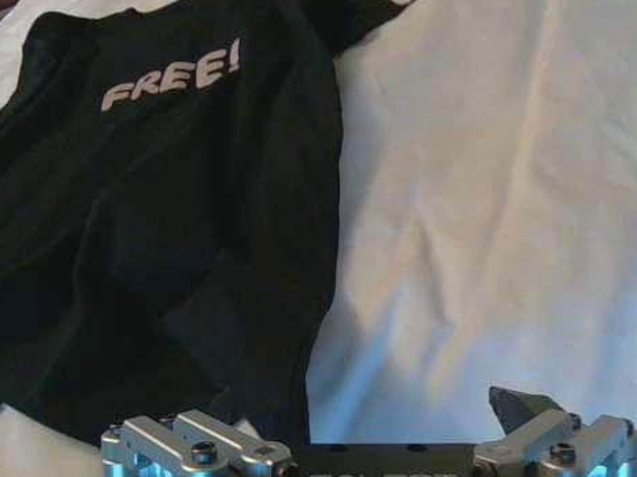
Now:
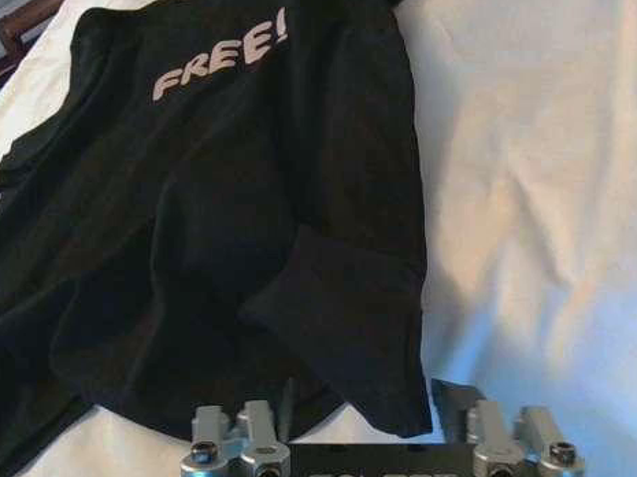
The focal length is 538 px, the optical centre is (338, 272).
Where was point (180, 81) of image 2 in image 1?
[130, 95]
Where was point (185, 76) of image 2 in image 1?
[136, 90]
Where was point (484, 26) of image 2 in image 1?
[412, 86]
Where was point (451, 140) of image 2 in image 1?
[370, 185]
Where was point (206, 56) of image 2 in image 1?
[158, 74]
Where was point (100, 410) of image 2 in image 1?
[6, 410]
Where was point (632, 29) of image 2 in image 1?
[533, 107]
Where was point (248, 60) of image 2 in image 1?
[199, 85]
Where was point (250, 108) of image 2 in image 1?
[190, 133]
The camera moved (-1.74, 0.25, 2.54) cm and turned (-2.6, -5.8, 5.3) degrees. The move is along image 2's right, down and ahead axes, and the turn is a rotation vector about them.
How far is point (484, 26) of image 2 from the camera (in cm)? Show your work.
Same point in image 1: (412, 86)
Lens distortion: small
With the camera's turn undone = (412, 86) rotated by (2.6, 5.8, -5.3) degrees = (451, 46)
Parallax in x = 451 - 484 = -33 px
Pixels from centre = 451 - 338 = 113 px
Depth = (focal length * move right - pixels from centre * move ahead) / parallax = (538 * (-1.74) - 113 * 2.54) / (-33) = (-936.12 - 287.02) / (-33) = -1223.14 / (-33) = 37.1 cm
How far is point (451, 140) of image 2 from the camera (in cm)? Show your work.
Same point in image 1: (370, 185)
Lens distortion: small
With the camera's turn undone = (370, 185) rotated by (2.6, 5.8, -5.3) degrees = (416, 154)
Parallax in x = 416 - 451 = -35 px
Pixels from centre = 416 - 338 = 78 px
Depth = (focal length * move right - pixels from centre * move ahead) / parallax = (538 * (-1.74) - 78 * 2.54) / (-35) = (-936.12 - 198.12) / (-35) = -1134.24 / (-35) = 32.4 cm
